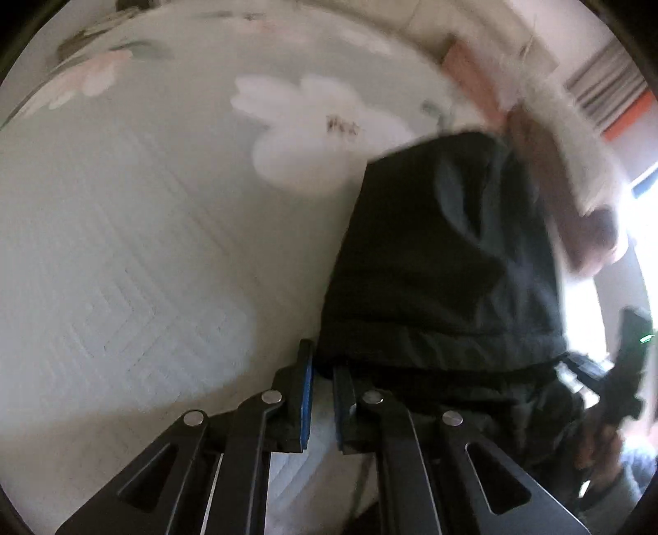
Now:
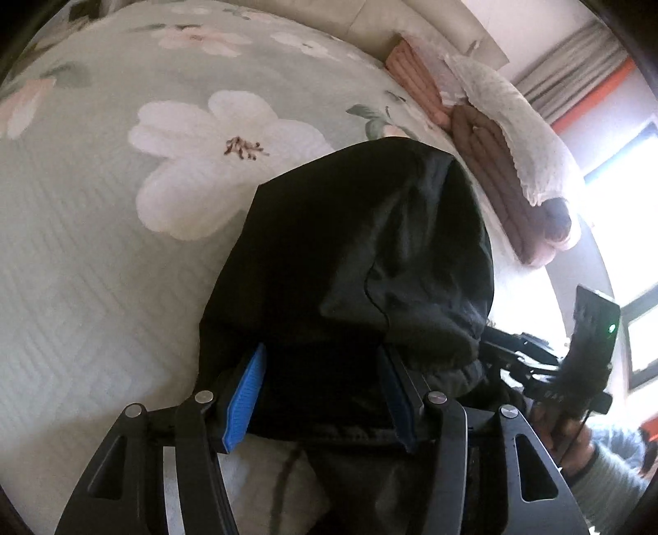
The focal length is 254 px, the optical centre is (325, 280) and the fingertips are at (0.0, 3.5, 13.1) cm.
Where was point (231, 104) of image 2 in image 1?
[321, 85]
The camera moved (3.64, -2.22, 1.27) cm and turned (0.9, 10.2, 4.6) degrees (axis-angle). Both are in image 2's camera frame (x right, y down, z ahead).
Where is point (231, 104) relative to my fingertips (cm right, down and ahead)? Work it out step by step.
Same point in image 1: (321, 85)
Lens distortion: too large to triangulate
Estimated depth ≈ 19.3 cm
Right of the camera ≈ -9.3 cm
Down from the camera ≈ -17.4 cm
Offset = (right, down, depth) − fingertips = (-9.3, -17.4, 19.3) − (0.0, 3.5, 13.1) = (-9.3, -20.9, 6.2) cm
Would closing now pinch that exact spot? no
